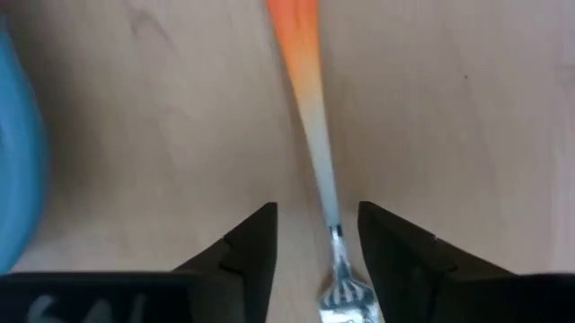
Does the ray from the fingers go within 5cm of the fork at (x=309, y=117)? Yes
